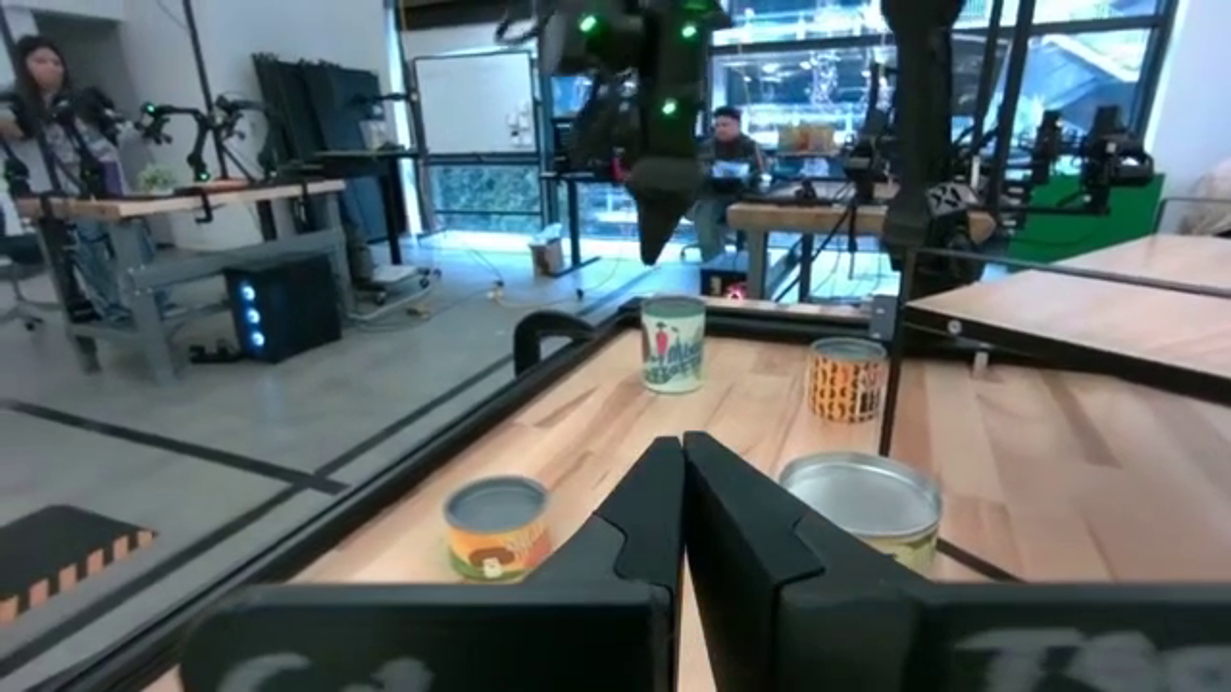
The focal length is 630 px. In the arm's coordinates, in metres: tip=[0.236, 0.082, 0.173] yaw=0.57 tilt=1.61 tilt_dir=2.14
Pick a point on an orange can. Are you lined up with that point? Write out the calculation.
Orange can: pixel (493, 510)
Where the gripper would land if lowered straight down: below the image
Gap right in the image ≈ -0.091 m
Gap up in the image ≈ 0.234 m
Image right, in the arm's axes = (cos(yaw), sin(yaw)) = (cos(0.57), sin(0.57)) = (0.842, 0.540)
Image up, in the arm's axes = (-sin(yaw), cos(yaw)) = (-0.540, 0.842)
Move = gap right × image right + gap up × image up = -0.091 × (0.842, 0.540) + 0.234 × (-0.540, 0.842) = (-0.203, 0.148) m
Goal = tip + move = (0.236, 0.082) + (-0.203, 0.148) = (0.033, 0.230) m
Length of the move = √((-0.203)² + 0.148²) = 0.251 m
Lined up (within 0.02 m)? 0.251 ≥ 0.02, so no
